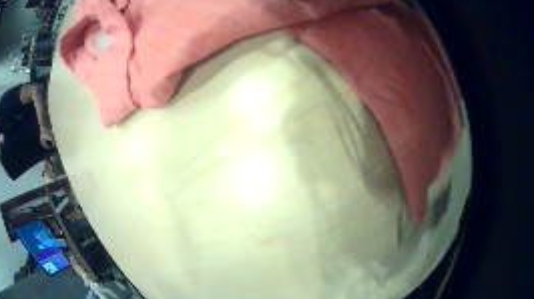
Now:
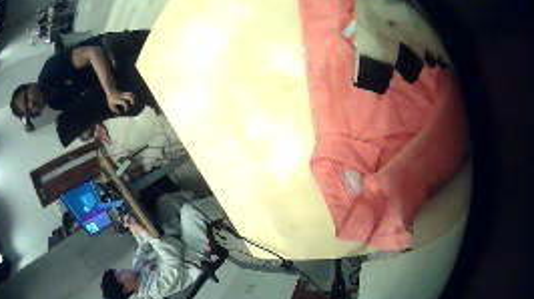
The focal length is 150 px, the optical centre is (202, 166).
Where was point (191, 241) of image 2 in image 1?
[135, 288]
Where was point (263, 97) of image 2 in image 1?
[78, 114]
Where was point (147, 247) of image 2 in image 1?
[98, 292]
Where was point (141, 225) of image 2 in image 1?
[83, 267]
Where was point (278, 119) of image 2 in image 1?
[87, 136]
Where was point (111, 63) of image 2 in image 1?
[47, 100]
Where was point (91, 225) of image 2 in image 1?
[48, 265]
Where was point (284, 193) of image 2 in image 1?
[127, 238]
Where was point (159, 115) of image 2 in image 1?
hidden
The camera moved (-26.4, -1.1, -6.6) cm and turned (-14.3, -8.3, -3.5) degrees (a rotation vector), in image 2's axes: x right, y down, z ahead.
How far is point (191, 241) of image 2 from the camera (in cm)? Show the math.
In image 1: (135, 288)
Lens distortion: too large to triangulate
Depth by eye ≈ 103.0 cm
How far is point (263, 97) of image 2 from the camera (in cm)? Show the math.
In image 1: (78, 114)
Lens distortion: too large to triangulate
Depth by eye ≈ 24.2 cm
